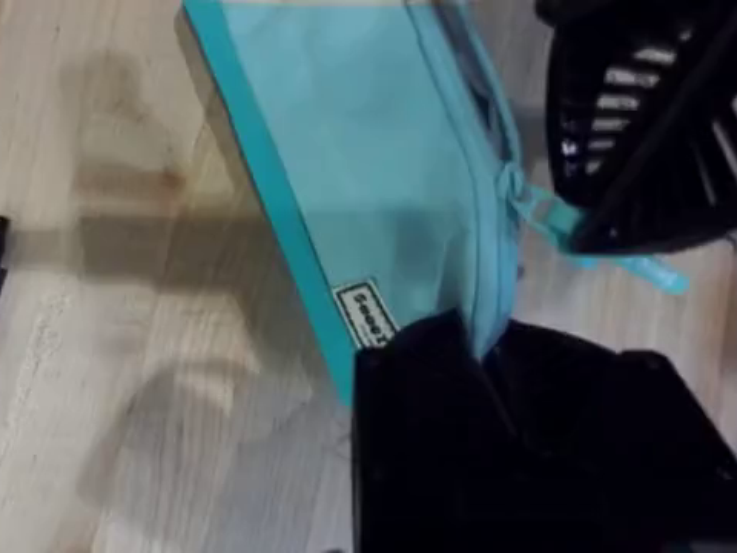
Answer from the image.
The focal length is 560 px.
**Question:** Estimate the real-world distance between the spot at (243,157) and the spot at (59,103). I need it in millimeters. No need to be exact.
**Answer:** 81 mm

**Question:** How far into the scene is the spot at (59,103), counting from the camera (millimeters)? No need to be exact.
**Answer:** 236 mm

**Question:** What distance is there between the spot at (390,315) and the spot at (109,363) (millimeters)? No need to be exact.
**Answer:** 124 mm

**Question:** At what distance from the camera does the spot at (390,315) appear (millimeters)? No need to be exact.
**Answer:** 214 mm

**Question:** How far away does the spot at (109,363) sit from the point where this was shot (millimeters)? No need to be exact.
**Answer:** 236 mm

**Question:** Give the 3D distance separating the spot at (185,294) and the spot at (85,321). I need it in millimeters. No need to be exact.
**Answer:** 43 mm

